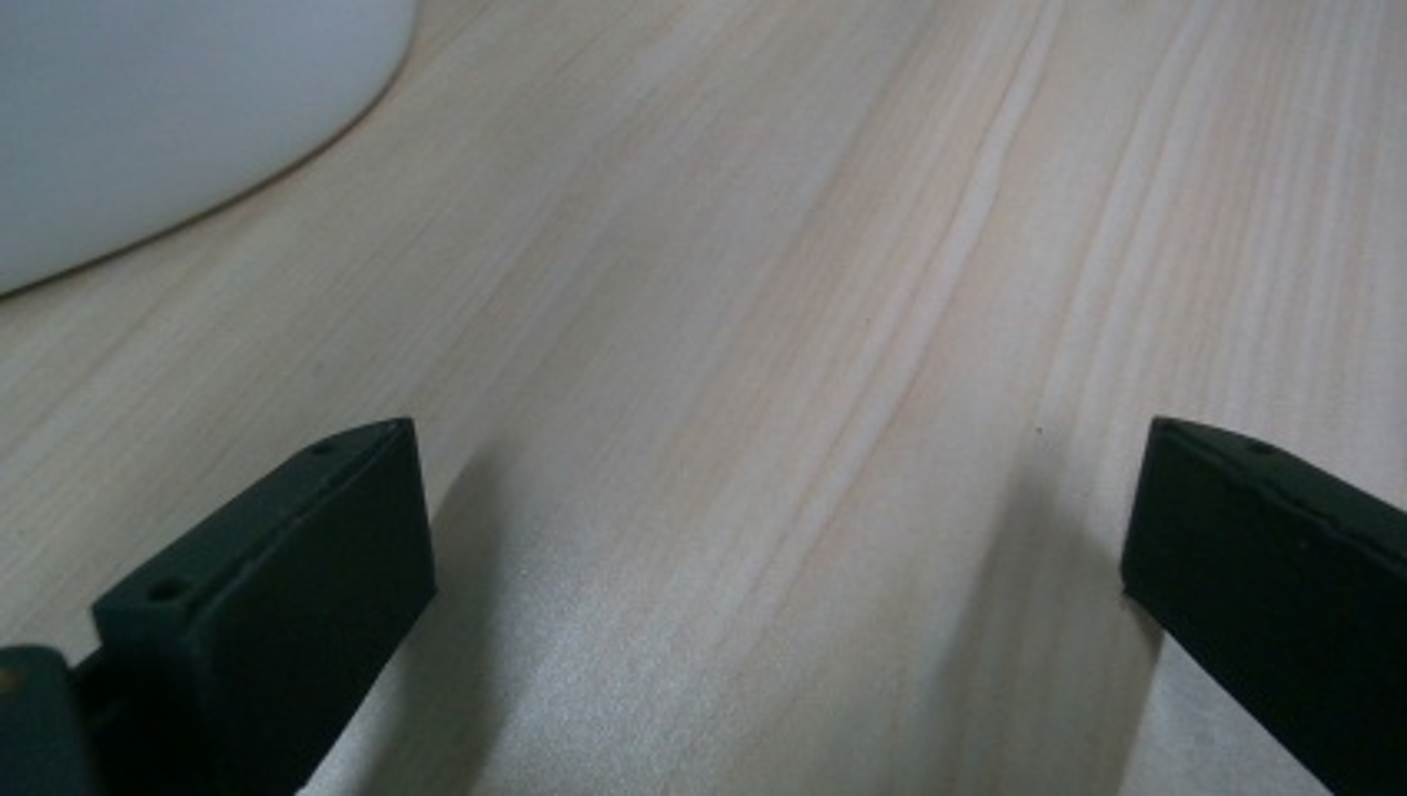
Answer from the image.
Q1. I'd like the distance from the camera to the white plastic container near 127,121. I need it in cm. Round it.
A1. 12 cm

